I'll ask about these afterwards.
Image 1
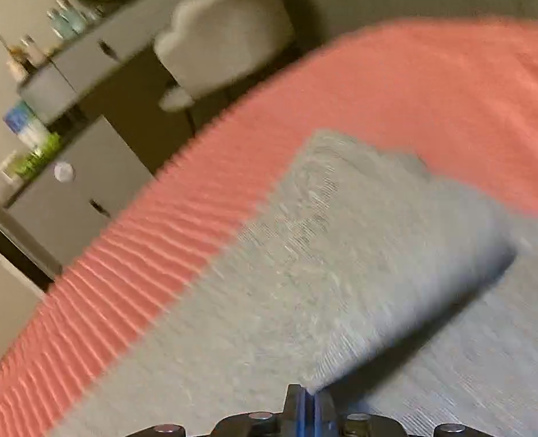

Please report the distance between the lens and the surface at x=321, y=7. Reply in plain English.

4.3 ft, roughly.

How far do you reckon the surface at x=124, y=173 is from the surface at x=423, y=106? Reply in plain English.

Around 3.8 ft, point to point.

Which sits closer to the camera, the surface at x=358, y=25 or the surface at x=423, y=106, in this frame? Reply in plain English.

The surface at x=423, y=106 is nearer.

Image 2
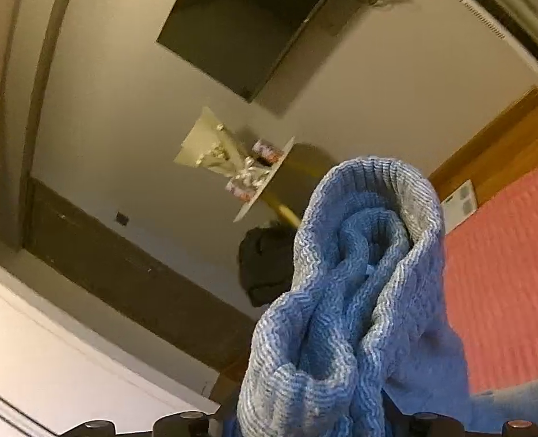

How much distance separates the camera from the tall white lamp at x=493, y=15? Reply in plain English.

Approximately 4.0 ft.

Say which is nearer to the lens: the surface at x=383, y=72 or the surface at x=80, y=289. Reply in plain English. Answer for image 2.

Closer: the surface at x=383, y=72

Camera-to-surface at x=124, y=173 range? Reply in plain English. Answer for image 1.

Its depth is about 4.2 ft.

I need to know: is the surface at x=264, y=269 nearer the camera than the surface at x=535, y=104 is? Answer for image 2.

No

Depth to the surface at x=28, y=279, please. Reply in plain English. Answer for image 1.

The depth is 4.3 ft.

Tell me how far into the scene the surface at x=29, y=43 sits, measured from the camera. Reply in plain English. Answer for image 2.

Its depth is about 6.9 ft.

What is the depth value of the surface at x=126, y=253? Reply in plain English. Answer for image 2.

Roughly 9.5 ft from the viewpoint.

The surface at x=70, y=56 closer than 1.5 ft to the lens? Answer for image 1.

No

